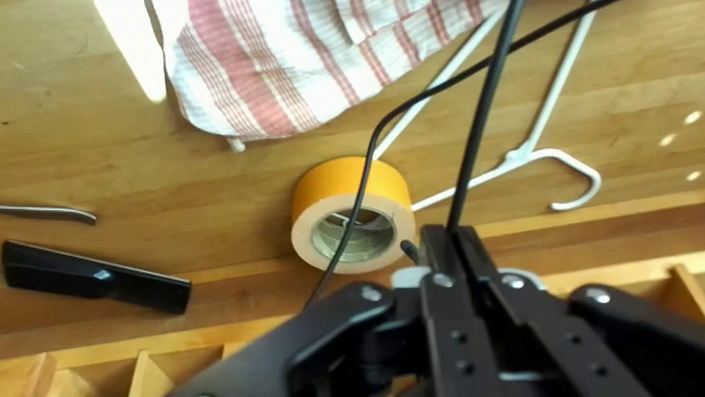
Where in the image can you see a striped towel? If it isn't there, say 'absent'.
(292, 45)

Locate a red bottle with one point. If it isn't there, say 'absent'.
absent

Where in the image can you see the tape? If it isn't there, say 'absent'.
(327, 187)

